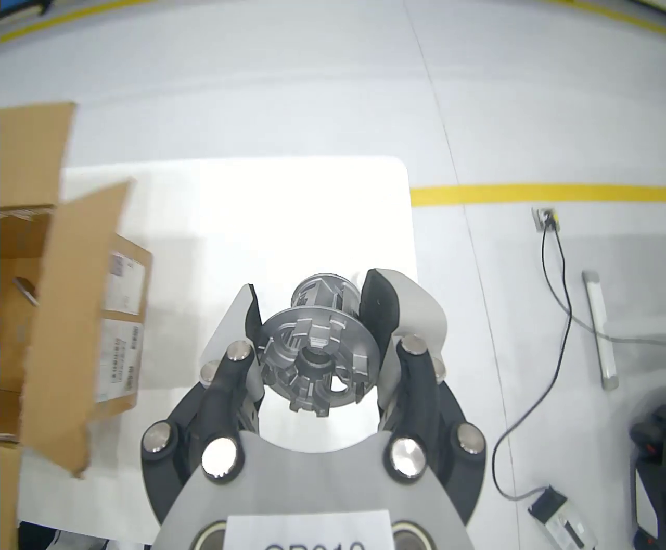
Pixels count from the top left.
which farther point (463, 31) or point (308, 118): point (463, 31)
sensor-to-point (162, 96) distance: 1.20 metres
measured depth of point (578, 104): 1.26 metres
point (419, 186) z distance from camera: 1.11 metres
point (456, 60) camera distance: 1.30 metres
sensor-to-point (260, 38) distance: 1.30 metres
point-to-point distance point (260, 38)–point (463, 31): 1.18 metres
